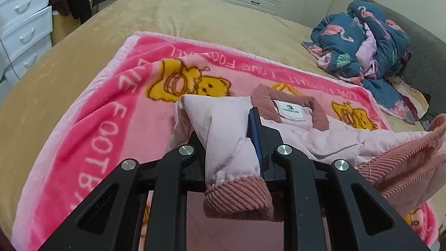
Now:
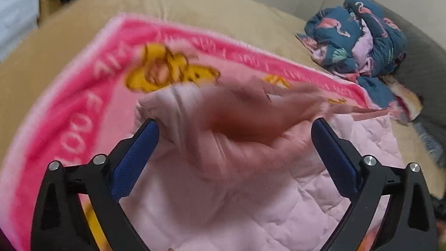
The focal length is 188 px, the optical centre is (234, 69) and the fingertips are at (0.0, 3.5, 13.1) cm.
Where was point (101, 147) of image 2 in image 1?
[128, 148]
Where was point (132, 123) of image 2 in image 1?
[155, 127]
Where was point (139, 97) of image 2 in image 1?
[160, 105]
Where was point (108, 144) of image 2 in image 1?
[134, 145]
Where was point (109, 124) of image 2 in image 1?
[134, 129]
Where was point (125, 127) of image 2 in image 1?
[149, 131]
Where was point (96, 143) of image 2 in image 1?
[124, 145]
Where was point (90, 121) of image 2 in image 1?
[117, 127]
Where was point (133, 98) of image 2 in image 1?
[155, 105]
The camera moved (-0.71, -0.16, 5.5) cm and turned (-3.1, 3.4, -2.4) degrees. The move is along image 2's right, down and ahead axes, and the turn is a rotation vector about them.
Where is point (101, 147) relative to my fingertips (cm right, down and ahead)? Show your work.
Match in image 1: (128, 148)
Lens distortion: too large to triangulate
Depth ≈ 21.5 cm
Right of the camera ≈ -20.3 cm
Down from the camera ≈ 12.0 cm
From the fingertips = (right, down, depth) - fingertips = (-20.3, 12.0, 21.5) - (0.0, 3.5, 13.1) = (-20.3, 8.5, 8.4) cm
If I closed now, would that point be between the fingertips? no
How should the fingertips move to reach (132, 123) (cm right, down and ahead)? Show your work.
Match in image 1: (155, 127)
Lens distortion: too large to triangulate
Depth ≈ 27.7 cm
Right of the camera ≈ -17.2 cm
Down from the camera ≈ 9.3 cm
From the fingertips = (right, down, depth) - fingertips = (-17.2, 9.3, 27.7) - (0.0, 3.5, 13.1) = (-17.2, 5.8, 14.6) cm
If I closed now, would that point be between the fingertips? no
